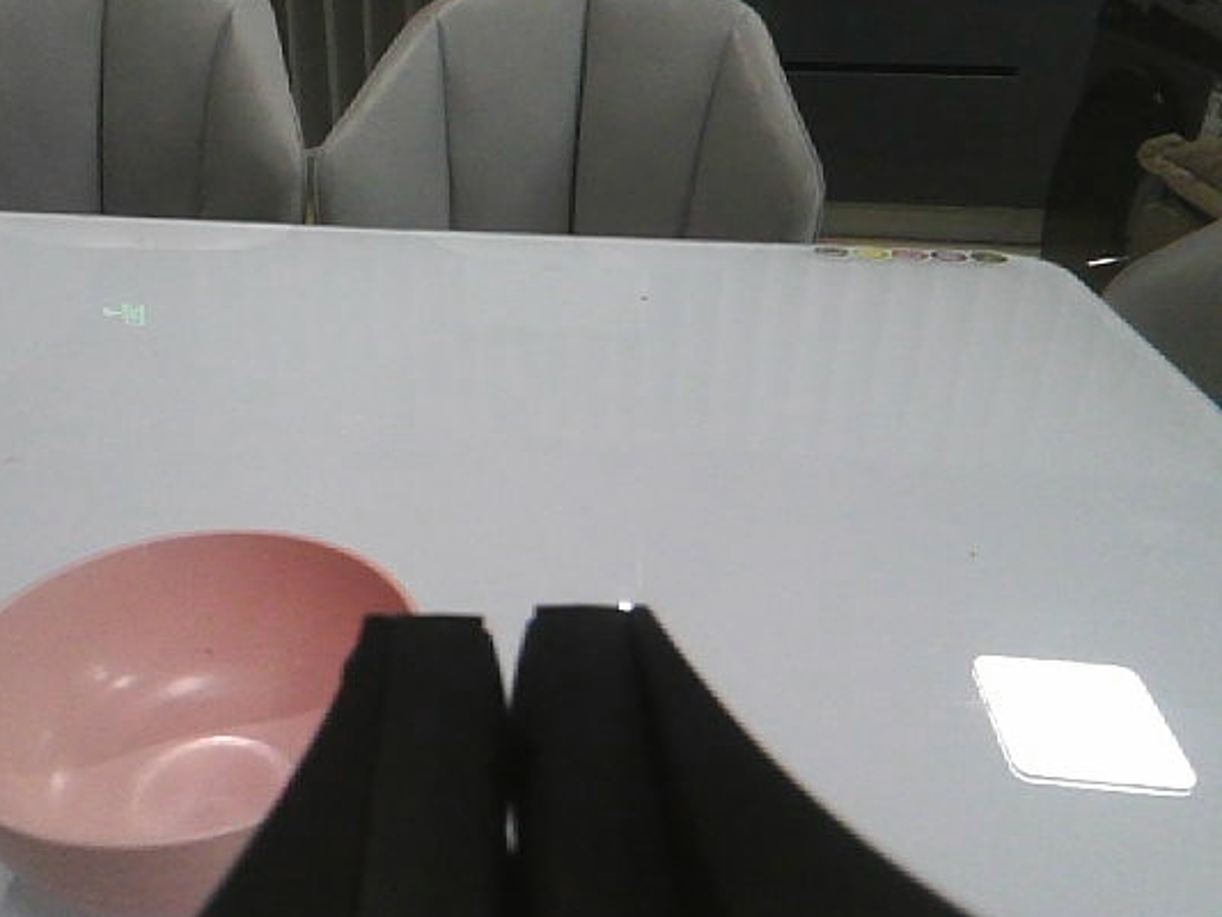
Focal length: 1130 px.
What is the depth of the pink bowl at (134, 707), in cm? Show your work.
Actual span ≈ 12.5 cm
Opposite edges: (14, 870), (250, 532)
Span in the image = sqrt((250 - 14)^2 + (870 - 532)^2) = 412 px
Distance from the camera = focal length * actual span / span in the image = 1130 * 12.5 / 412 = 34.3 cm
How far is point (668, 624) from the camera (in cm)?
43.2
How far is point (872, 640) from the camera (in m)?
0.42
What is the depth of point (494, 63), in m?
1.12
